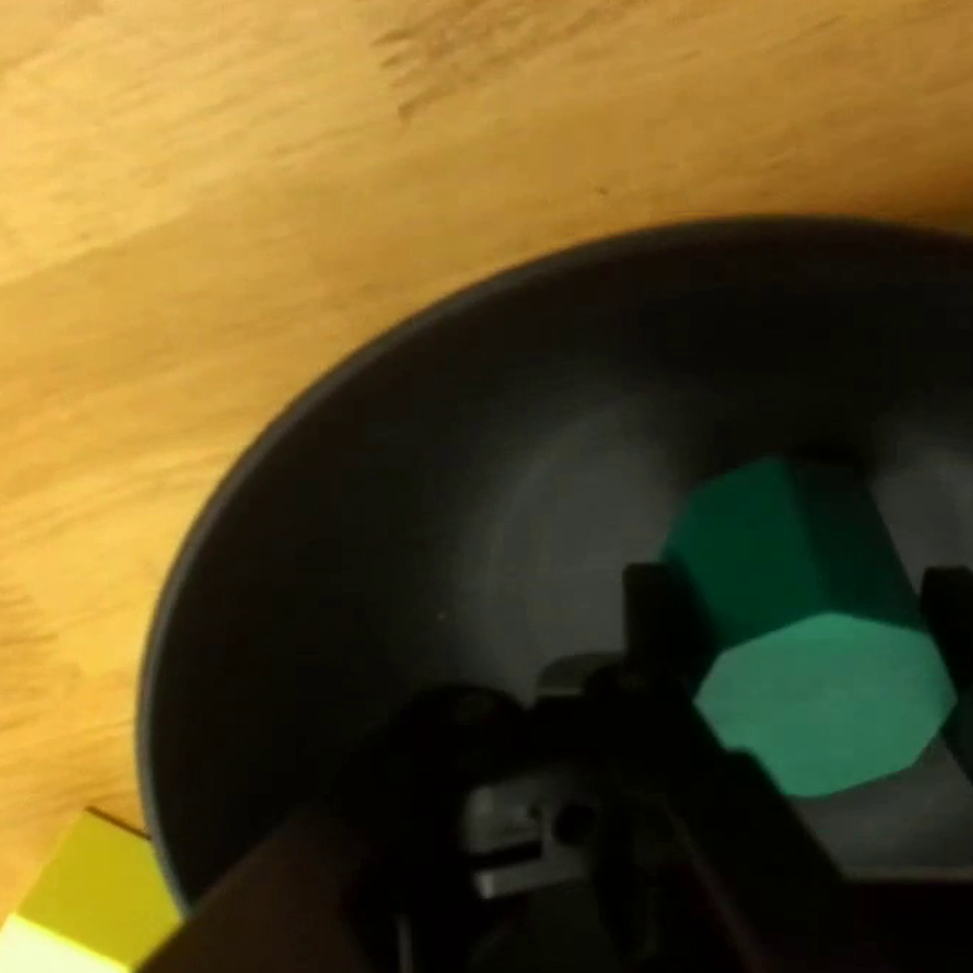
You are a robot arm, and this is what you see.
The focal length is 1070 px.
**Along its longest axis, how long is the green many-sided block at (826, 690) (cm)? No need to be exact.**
5

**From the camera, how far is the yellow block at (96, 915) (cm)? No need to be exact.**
23

